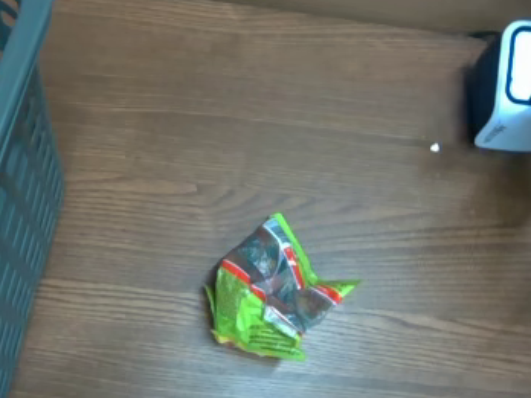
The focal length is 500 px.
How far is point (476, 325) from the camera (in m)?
0.536
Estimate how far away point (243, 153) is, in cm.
57.1
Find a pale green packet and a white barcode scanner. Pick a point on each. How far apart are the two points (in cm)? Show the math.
Pale green packet: pixel (272, 298), depth ≈ 48.4 cm
White barcode scanner: pixel (508, 127), depth ≈ 55.8 cm
Offset across the image ≈ 33.3 cm
Depth offset = 55.8 - 48.4 = 7.4 cm
Total distance = √(offset across the image² + depth offset²) = √(33.3² + 7.4²) = 34.1 cm
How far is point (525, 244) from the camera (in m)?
0.568
